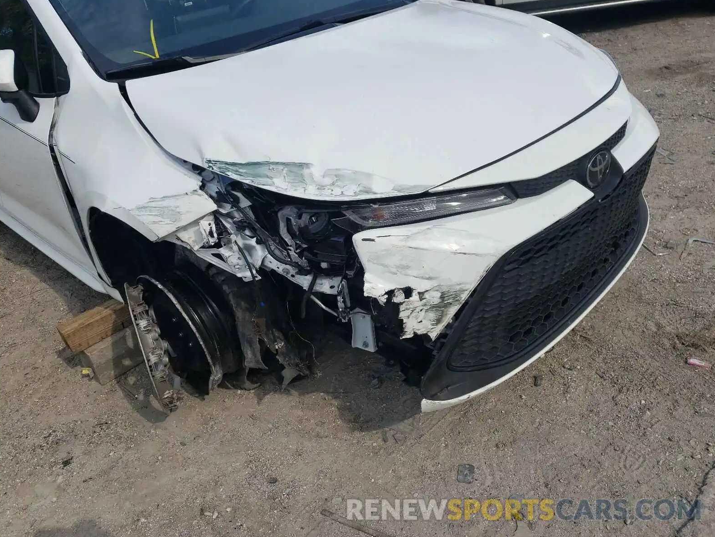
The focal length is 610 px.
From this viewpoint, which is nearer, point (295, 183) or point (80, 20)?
point (295, 183)

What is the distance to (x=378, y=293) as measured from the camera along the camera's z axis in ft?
5.94

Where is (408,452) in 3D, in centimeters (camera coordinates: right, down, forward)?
(20, 71, 235)

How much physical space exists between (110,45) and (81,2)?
0.85 feet

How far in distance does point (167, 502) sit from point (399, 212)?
1388mm

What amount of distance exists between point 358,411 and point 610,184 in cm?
134

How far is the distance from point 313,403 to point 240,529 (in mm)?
625

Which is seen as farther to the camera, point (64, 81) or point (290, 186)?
point (64, 81)

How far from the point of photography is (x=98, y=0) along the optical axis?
250 cm

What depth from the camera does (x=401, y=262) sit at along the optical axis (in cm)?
181

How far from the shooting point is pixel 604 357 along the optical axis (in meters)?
2.67

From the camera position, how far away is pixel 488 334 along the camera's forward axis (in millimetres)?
2042

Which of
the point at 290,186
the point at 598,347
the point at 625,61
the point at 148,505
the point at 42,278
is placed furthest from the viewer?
the point at 625,61

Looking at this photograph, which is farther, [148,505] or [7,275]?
[7,275]

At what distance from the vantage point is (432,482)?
2.23 m

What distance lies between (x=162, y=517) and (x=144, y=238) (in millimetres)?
1094

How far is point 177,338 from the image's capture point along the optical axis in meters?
2.44

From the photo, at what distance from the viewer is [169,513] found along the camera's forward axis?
221 cm

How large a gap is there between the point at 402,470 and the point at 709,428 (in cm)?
117

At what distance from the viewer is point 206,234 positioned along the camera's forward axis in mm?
2029

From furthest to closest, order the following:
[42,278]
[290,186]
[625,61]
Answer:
[625,61] → [42,278] → [290,186]

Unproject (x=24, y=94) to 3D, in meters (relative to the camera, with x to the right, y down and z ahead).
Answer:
(-1.36, -0.71, 2.48)

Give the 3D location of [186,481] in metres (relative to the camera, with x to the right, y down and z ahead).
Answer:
(-0.66, 0.82, 2.32)
